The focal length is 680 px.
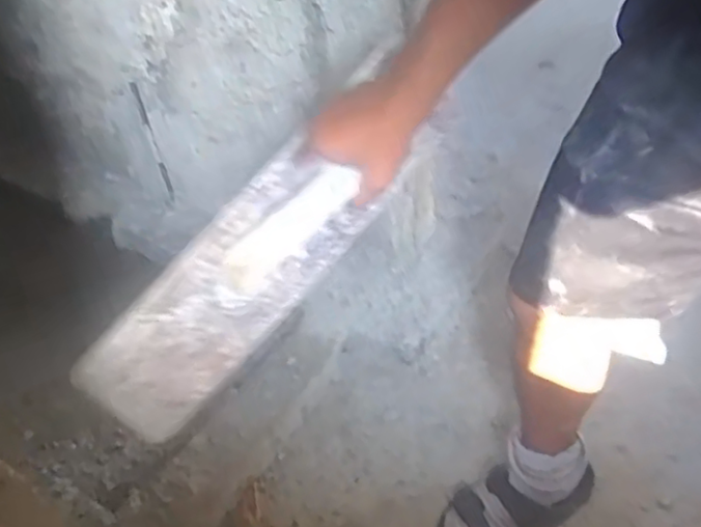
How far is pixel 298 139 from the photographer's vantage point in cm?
69.8

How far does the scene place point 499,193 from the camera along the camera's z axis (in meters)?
1.742

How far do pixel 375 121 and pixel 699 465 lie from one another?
86.1cm

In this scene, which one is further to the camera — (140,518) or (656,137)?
(140,518)

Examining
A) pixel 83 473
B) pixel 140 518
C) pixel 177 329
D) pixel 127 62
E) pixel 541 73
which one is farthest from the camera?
pixel 541 73

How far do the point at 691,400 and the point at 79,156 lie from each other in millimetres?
1479

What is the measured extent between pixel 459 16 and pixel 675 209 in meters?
0.266

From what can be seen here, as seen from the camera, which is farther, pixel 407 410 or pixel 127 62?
pixel 127 62

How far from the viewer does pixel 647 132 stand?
0.604 m

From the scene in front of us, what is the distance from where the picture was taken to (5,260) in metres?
1.624

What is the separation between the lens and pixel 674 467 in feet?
3.628

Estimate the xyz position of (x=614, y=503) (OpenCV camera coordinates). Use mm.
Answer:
(421, 383, 1087)

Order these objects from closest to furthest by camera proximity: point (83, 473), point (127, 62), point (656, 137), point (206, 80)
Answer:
1. point (656, 137)
2. point (83, 473)
3. point (206, 80)
4. point (127, 62)

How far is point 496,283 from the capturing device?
4.672 feet

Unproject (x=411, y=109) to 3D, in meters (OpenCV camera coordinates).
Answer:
(0.054, -0.137, 0.608)

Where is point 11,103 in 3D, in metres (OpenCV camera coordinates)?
(-0.849, -0.402, 1.709)

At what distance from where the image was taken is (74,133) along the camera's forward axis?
1688 millimetres

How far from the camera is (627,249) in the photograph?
0.670 meters

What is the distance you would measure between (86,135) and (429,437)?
3.618 feet

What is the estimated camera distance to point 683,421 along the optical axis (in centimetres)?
115.4

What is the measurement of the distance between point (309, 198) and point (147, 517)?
2.137ft

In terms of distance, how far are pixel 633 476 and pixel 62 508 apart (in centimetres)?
89.0

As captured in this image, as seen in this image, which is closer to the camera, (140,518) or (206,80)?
(140,518)
